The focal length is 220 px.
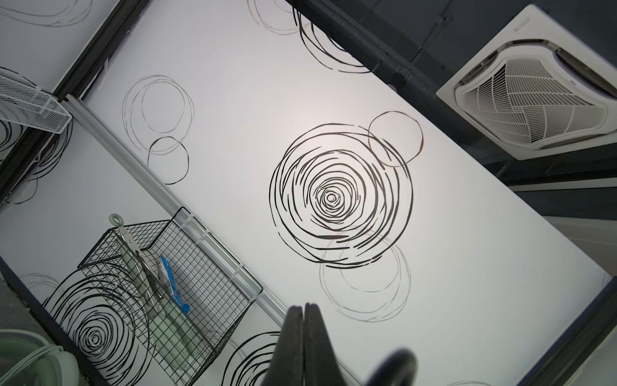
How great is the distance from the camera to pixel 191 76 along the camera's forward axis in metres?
0.540

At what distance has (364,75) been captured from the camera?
0.501 meters

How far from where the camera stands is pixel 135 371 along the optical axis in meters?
0.530

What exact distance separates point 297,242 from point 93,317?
0.568 meters

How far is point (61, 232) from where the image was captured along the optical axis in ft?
1.849

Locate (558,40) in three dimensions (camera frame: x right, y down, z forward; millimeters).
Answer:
(1321, -758, 1189)

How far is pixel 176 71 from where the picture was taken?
54.4 centimetres

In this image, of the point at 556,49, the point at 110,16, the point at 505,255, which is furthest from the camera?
the point at 556,49

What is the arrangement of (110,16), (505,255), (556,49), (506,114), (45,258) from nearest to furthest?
1. (505,255)
2. (110,16)
3. (45,258)
4. (556,49)
5. (506,114)

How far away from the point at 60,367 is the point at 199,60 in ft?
2.206

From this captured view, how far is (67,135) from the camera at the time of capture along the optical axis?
1.885 feet

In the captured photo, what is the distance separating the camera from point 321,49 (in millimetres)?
510

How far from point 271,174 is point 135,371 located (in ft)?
1.904

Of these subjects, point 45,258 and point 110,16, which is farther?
point 45,258

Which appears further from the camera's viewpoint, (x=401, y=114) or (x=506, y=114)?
(x=506, y=114)

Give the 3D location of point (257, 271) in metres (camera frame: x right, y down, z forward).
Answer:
(-0.124, 0.176, 0.513)

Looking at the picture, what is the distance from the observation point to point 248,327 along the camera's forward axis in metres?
0.516

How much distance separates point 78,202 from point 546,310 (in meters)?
1.141

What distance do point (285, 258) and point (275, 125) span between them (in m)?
0.299

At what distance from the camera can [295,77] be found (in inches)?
20.26

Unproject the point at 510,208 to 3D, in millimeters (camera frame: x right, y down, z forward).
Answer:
(427, 31, 473)

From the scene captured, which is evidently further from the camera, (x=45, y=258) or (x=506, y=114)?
(x=506, y=114)

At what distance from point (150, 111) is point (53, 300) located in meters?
0.530
